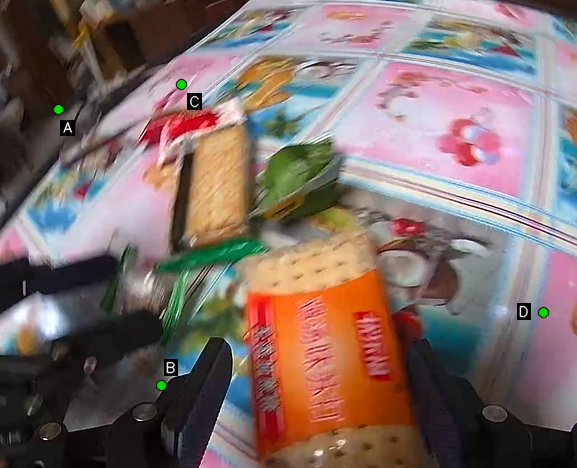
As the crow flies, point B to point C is 324 millimeters.
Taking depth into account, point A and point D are 3807 millimeters apart.
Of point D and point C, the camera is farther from point C.
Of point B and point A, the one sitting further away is point A.
